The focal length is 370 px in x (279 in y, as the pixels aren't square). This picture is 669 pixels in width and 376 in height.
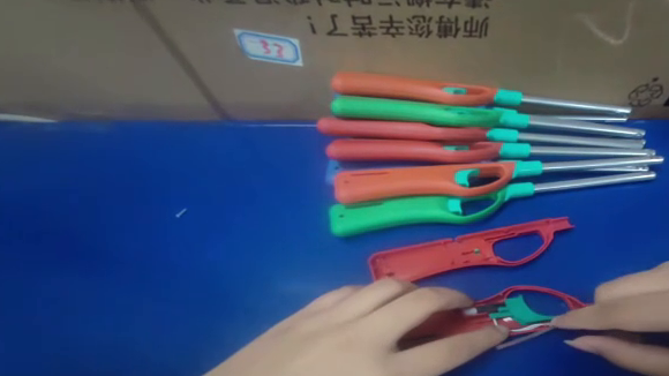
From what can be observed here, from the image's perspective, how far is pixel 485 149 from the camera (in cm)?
28.2

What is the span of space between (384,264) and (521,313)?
0.100 m

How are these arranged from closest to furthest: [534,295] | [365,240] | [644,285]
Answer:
[644,285]
[534,295]
[365,240]

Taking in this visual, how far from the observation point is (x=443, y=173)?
0.885 feet

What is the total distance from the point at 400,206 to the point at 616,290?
16.2cm

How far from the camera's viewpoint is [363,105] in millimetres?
303

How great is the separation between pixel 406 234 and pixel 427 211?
0.028 m

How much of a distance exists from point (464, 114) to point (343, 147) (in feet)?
0.335

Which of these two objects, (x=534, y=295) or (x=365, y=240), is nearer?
(x=534, y=295)

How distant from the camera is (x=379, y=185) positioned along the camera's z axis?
268mm

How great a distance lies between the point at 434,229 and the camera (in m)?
0.264

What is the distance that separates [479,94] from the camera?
0.323 metres

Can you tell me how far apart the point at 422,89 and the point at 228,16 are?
0.142 metres

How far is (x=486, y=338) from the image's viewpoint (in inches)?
6.53

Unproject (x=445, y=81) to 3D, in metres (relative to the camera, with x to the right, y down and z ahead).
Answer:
(0.095, -0.120, 0.335)

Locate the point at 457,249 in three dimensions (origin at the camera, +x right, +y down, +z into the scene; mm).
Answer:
(81, 54, 242)

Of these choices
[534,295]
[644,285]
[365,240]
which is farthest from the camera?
[365,240]

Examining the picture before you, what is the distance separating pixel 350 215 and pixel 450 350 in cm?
14.7

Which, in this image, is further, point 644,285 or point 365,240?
point 365,240

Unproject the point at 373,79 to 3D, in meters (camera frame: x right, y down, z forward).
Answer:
(0.033, -0.107, 0.315)

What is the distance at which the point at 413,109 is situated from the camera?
29.9 centimetres

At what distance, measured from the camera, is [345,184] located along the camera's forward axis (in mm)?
274
